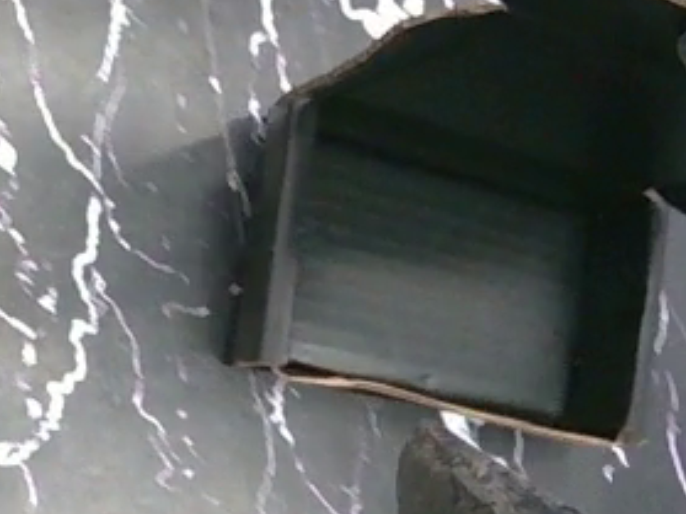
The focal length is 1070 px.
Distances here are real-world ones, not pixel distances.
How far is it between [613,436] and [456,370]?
0.181ft

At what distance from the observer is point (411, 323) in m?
0.341

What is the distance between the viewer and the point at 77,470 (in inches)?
11.09

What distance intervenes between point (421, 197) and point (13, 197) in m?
0.129

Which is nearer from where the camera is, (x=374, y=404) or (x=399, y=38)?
(x=399, y=38)

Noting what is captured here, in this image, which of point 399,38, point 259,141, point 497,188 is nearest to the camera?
point 399,38

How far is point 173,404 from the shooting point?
0.299 metres

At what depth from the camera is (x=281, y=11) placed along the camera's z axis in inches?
13.15

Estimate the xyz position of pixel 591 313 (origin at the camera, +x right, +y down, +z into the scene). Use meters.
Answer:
(0.080, 0.019, 0.368)

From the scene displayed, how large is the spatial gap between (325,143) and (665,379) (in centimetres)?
15.5

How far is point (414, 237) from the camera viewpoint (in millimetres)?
343

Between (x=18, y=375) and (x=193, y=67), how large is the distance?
10.5 cm

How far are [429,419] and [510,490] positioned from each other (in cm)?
23.2

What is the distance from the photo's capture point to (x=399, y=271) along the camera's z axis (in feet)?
1.116

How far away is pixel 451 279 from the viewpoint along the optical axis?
1.145 ft

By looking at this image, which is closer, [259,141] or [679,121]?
[679,121]

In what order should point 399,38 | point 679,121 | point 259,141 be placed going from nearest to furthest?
point 399,38 < point 679,121 < point 259,141

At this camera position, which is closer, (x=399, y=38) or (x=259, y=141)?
(x=399, y=38)

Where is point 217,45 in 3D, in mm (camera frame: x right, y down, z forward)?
(-38, -63, 321)

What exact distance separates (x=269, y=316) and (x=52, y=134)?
0.259 feet

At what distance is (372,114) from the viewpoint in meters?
0.315

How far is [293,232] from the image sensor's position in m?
0.305

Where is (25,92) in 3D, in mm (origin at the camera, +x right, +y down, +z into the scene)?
(-88, -46, 289)
